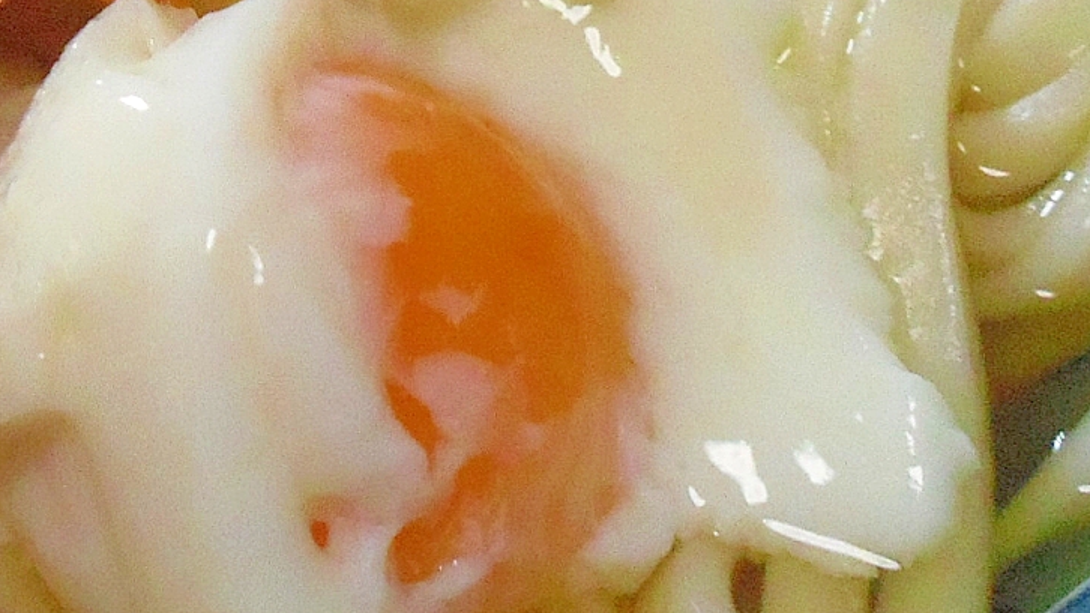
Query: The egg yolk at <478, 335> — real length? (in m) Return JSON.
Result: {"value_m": 0.035}
